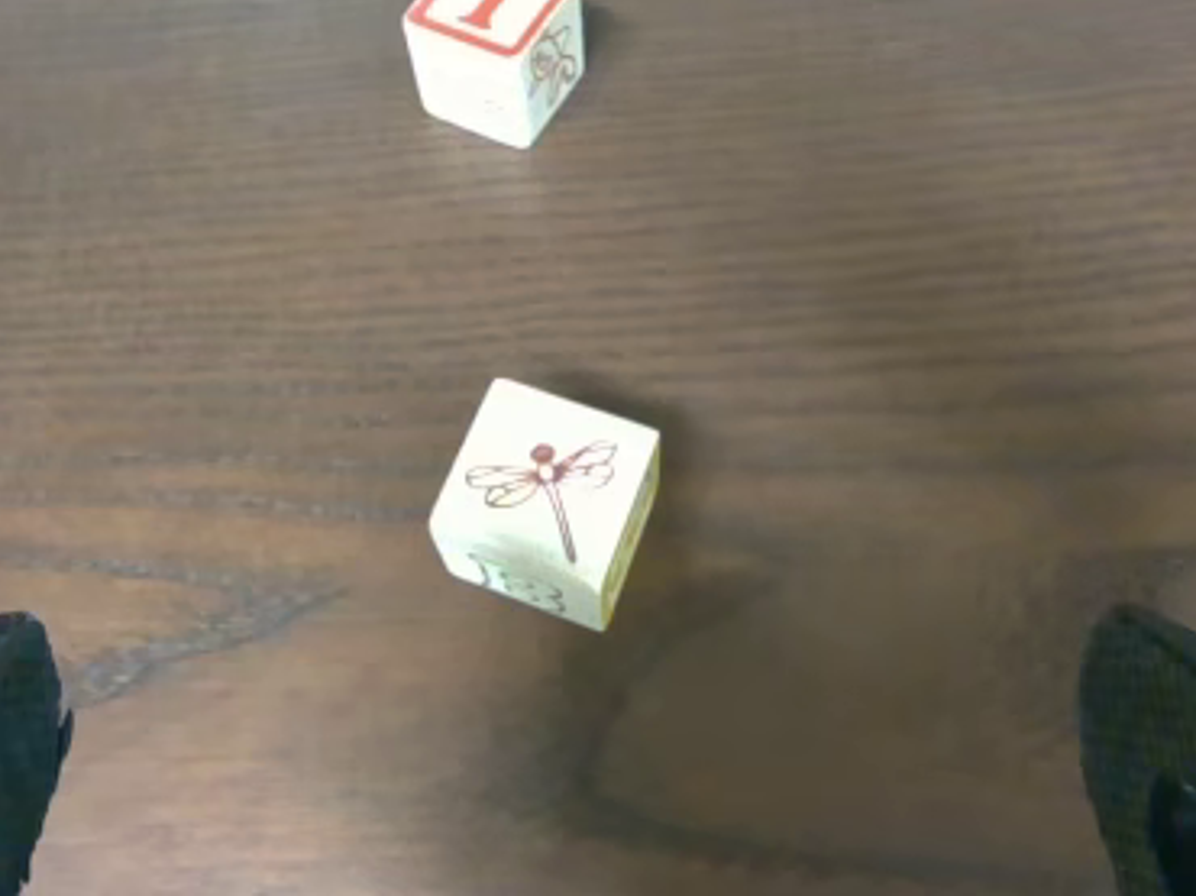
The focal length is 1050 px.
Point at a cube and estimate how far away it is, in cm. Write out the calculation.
Position in the image: (544, 502)
Opposite edges: (455, 468), (637, 534)
Apparent size = √((637 - 455)² + (534 - 468)²) = 194 px
Actual size ≈ 3.2 cm
Distance from the camera = focal length × actual size / apparent size = 1050 × 3.2 / 194 = 17.3 cm
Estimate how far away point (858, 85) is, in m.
0.251
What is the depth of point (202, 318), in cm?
22.9
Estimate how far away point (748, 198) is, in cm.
23.6
